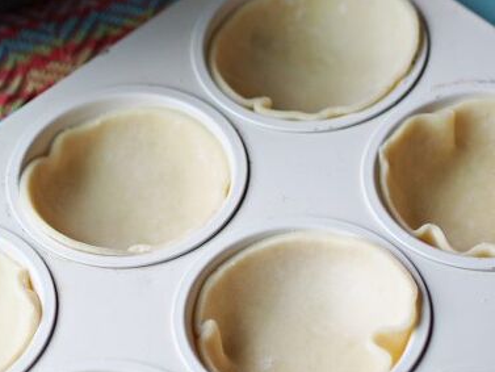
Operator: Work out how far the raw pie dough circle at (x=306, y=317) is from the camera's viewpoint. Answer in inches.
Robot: 21.3 in.
